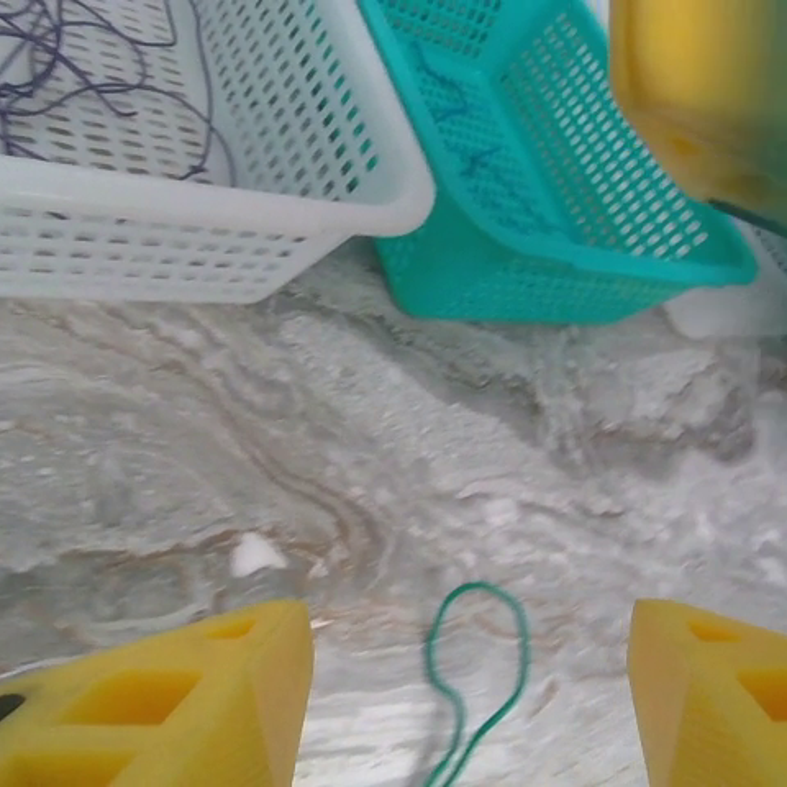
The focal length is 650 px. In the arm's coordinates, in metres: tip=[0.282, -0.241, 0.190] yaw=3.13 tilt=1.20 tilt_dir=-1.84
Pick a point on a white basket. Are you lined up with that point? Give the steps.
White basket: pixel (330, 168)
Spot straight below the gripper: (184, 785)
Error right in the image: about -0.016 m, ignoring height (the point only appears right of the landing spot because of the viewpoint)
Error up in the image: about 0.240 m
Image right, in the arm's axes = (cos(yaw), sin(yaw)) = (cos(3.13), sin(3.13)) = (-1.000, 0.012)
Image up, in the arm's axes = (-sin(yaw), cos(yaw)) = (-0.012, -1.000)
Move = error right * image right + error up * image up = -0.016 * (-1.000, 0.012) + 0.240 * (-0.012, -1.000) = (0.013, -0.240) m
New position = tip + move = (0.282, -0.241) + (0.013, -0.240) = (0.295, -0.481) m
Length of the move = sqrt(0.013^2 + (-0.240)^2) = 0.240 m
Lined up (within 0.02 m)? 0.240 >= 0.02, so no
